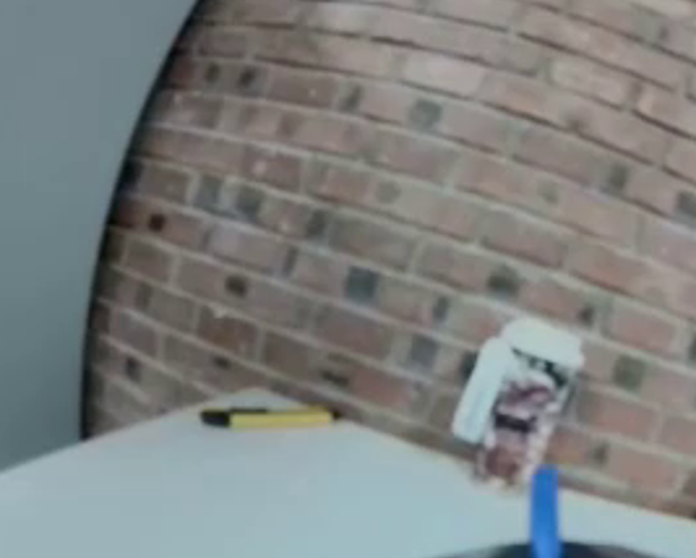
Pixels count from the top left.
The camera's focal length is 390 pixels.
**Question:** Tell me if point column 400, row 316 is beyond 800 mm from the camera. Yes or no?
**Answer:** No

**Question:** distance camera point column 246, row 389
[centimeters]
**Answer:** 57.0 cm

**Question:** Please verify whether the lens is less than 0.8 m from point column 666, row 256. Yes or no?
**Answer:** Yes

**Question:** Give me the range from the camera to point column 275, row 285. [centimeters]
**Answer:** 55.9 cm

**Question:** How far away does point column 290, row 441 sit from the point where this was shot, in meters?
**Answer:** 0.404 m

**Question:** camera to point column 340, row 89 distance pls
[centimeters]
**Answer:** 54.9 cm

